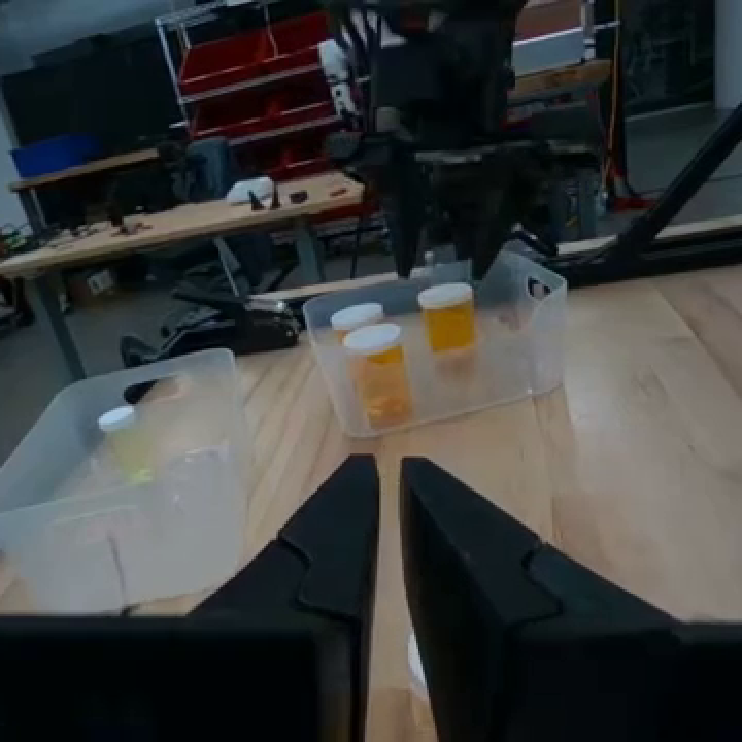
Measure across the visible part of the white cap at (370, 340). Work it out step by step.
Real size ≈ 4.4 cm
Endpoints: (345, 346), (401, 334)
Size in pixels = √((401 − 345)² + (346 − 334)²) = 57 px
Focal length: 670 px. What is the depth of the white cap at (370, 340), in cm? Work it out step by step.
Distance from the camera = focal length × real size ÷ size in pixels = 670 × 4.4 ÷ 57 = 51.7 cm
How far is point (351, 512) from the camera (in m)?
0.082
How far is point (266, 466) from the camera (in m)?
0.515
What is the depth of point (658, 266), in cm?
71.1
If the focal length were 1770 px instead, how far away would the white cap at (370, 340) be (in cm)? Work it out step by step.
Distance from the camera = focal length × real size ÷ size in pixels = 1770 × 4.4 ÷ 57 = 136.6 cm
